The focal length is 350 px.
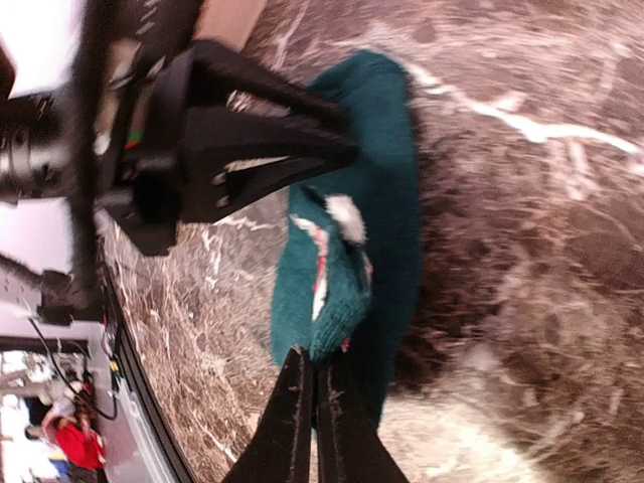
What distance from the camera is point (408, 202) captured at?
13.5 centimetres

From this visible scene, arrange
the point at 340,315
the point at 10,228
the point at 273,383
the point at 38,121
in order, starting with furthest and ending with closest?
1. the point at 10,228
2. the point at 273,383
3. the point at 38,121
4. the point at 340,315

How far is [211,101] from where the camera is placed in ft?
0.47

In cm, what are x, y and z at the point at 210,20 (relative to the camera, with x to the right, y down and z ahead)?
(-8.5, -18.7, 24.1)

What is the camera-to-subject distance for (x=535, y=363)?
0.308ft

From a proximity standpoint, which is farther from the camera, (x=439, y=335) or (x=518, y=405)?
(x=439, y=335)

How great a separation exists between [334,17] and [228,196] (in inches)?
5.38

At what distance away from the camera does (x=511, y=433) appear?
0.09 meters

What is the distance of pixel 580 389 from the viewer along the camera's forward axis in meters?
0.08

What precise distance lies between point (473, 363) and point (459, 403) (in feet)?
0.05

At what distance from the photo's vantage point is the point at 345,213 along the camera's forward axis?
10.0cm

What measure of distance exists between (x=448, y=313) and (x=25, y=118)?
19.0 cm

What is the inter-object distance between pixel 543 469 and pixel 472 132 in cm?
12.8

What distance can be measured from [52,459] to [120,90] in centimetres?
340.2

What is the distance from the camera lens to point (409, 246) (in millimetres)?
132

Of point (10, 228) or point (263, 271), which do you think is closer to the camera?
point (263, 271)

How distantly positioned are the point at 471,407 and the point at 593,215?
79 mm

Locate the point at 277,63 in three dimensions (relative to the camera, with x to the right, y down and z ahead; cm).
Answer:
(-2.5, -13.0, 22.7)

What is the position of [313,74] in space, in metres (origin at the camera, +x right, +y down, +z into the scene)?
(0.001, -0.103, 0.195)

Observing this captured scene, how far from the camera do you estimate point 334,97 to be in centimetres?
16.9

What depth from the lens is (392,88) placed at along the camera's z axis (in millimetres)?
144

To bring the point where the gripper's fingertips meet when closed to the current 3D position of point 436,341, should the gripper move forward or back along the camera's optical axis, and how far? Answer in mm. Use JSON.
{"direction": "forward", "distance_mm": 42}

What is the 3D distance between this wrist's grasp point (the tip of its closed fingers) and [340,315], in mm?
14

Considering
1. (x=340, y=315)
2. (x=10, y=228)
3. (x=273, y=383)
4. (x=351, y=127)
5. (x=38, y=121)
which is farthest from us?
(x=10, y=228)

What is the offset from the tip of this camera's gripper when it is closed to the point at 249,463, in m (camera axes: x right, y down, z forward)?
(-0.010, 0.002, -0.038)

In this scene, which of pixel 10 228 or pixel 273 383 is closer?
pixel 273 383

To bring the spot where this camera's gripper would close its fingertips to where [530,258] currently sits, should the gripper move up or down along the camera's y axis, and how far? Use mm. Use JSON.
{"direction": "up", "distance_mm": 25}
